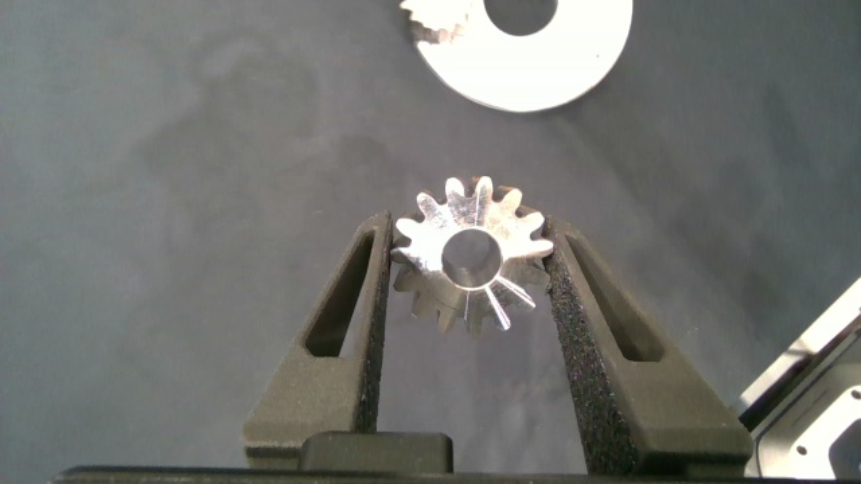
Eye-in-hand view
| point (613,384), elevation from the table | 19.9 centimetres. |
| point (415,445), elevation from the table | 21.0 centimetres. |
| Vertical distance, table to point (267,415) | 20.2 centimetres. |
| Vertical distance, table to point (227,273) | 0.0 centimetres. |
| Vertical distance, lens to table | 27.1 centimetres. |
